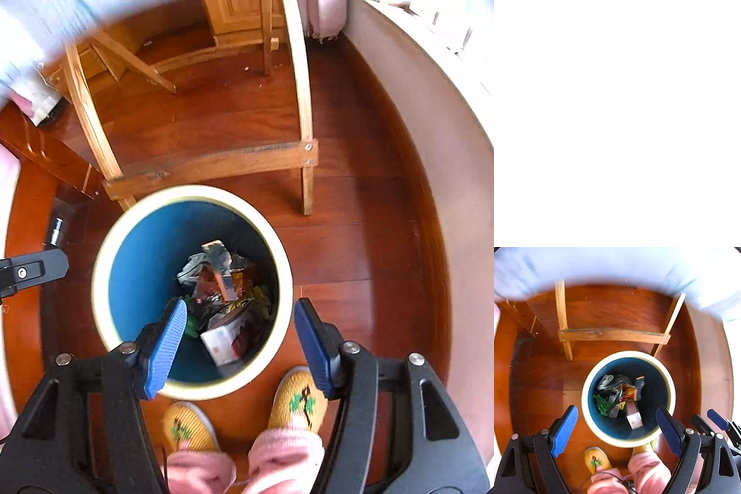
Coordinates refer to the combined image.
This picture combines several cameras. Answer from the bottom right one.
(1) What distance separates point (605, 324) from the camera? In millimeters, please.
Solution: Point (605, 324) sits about 578 mm away.
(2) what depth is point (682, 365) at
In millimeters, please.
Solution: It's roughly 650 mm from the lens.
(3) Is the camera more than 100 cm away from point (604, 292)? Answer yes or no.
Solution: no
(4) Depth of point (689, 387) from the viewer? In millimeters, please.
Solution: I'd estimate 640 mm.
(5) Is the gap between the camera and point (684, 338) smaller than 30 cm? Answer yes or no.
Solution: no
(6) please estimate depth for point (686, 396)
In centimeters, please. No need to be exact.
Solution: I'd estimate 63 cm.
